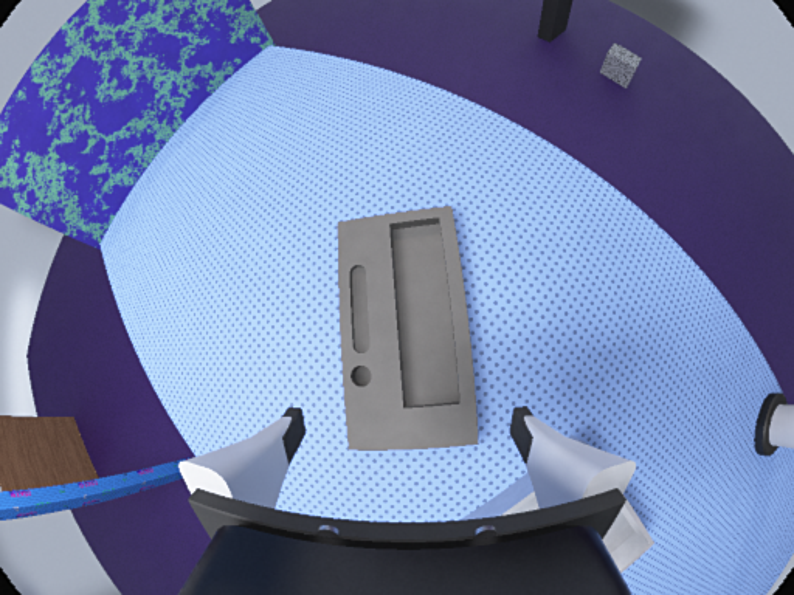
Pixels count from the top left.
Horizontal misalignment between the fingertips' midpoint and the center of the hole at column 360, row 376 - 0.06 m
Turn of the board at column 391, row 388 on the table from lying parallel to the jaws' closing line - 86°
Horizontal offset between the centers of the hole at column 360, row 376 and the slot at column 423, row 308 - 0.08 m
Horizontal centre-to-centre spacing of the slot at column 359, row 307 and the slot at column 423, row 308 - 0.05 m
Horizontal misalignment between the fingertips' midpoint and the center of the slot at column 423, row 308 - 0.07 m
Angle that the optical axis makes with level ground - 75°
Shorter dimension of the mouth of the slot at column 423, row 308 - 0.05 m
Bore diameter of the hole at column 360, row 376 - 0.02 m
